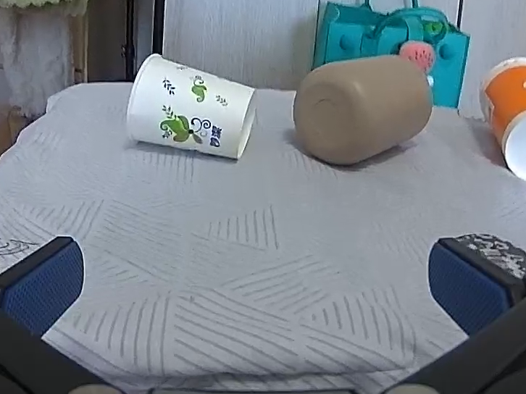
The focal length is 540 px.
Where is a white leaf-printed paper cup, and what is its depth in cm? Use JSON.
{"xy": [177, 105], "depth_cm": 36.2}
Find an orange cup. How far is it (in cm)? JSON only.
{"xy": [523, 95], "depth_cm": 41.2}
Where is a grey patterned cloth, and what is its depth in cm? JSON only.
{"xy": [277, 269], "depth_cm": 25.1}
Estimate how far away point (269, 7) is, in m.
1.125
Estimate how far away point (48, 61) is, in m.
1.073
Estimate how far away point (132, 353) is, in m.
0.182
